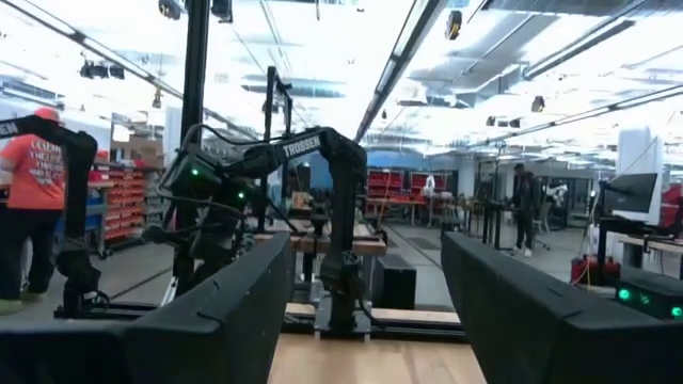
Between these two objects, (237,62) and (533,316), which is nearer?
(533,316)

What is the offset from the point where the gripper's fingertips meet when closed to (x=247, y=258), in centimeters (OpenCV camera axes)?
(-3.3, -0.3, -2.9)

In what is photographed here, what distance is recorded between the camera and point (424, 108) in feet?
18.61

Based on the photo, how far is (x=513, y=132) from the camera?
5.50m

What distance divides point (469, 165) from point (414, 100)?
4.645 ft

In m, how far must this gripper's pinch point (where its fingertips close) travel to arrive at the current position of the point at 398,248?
4.94

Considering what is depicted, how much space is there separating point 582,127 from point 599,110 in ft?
1.09

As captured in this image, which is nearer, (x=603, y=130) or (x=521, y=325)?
(x=521, y=325)

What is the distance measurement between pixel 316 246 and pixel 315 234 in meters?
0.10

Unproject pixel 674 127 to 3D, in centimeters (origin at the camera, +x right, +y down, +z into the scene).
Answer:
(369.6, -70.7, 378.2)

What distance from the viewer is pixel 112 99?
5.11 m

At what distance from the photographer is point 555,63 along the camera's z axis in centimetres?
422.9

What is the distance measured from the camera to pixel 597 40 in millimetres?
3751

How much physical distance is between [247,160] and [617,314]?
53.8cm

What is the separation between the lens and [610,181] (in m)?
3.37

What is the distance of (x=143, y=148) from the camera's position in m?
5.01

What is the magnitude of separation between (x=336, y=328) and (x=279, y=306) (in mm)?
711

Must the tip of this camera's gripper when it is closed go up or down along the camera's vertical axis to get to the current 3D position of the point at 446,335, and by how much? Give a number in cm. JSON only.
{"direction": "down", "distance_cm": 29.8}

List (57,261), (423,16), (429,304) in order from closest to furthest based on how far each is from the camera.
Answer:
(57,261)
(423,16)
(429,304)

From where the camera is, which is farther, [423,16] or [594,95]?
[594,95]

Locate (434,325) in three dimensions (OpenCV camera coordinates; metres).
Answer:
(0.216, 0.312, 0.796)

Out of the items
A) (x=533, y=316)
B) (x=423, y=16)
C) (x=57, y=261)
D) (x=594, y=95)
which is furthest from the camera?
(x=594, y=95)

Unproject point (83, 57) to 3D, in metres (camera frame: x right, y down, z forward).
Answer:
(-3.481, -1.811, 4.594)

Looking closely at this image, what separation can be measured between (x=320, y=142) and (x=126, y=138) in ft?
17.48

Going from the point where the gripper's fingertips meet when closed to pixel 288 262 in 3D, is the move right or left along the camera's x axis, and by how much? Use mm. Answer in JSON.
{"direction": "left", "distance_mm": 25}

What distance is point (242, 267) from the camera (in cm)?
7.7

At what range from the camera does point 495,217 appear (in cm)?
526.4
